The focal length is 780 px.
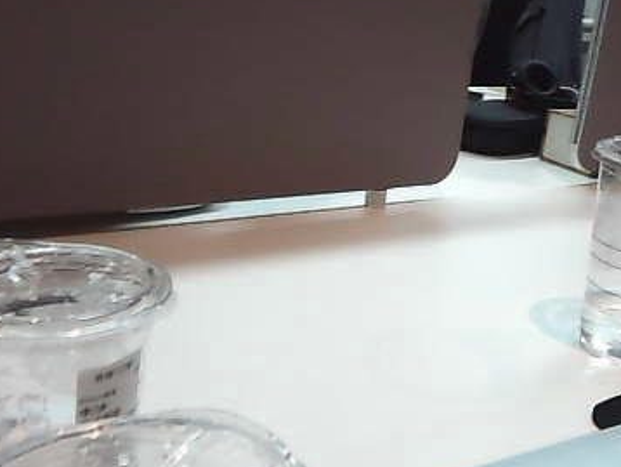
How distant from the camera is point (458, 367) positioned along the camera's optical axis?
0.529 meters

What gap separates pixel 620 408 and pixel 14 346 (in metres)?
0.355

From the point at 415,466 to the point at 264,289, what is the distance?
0.249 meters

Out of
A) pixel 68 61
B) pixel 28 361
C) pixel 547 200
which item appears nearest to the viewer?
pixel 28 361

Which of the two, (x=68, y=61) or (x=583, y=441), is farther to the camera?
(x=68, y=61)

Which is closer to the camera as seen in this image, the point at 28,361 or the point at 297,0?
the point at 28,361

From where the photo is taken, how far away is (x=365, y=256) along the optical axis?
0.723m

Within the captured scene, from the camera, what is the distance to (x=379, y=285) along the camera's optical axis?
2.152 feet

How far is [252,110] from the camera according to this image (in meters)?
0.734

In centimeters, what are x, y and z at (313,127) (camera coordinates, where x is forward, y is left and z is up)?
(77.5, -0.3, 10.4)

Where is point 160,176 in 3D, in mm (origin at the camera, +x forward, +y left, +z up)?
(717, 133, 51)

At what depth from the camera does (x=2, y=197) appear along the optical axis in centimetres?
65.7

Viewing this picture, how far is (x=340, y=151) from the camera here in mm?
803

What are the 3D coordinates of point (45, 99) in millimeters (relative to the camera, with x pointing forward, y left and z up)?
(641, 207, 105)

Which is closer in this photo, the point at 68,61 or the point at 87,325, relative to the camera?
the point at 87,325

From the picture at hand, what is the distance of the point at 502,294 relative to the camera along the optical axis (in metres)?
0.659

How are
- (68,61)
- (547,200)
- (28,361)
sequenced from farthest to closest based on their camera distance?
(547,200)
(68,61)
(28,361)

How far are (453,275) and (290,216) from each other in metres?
0.204

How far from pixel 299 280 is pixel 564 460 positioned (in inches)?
12.23

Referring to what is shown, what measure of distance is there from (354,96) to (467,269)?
210 mm

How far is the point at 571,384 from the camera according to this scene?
515mm

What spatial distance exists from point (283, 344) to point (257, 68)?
287 millimetres

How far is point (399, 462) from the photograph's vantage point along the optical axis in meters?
0.421
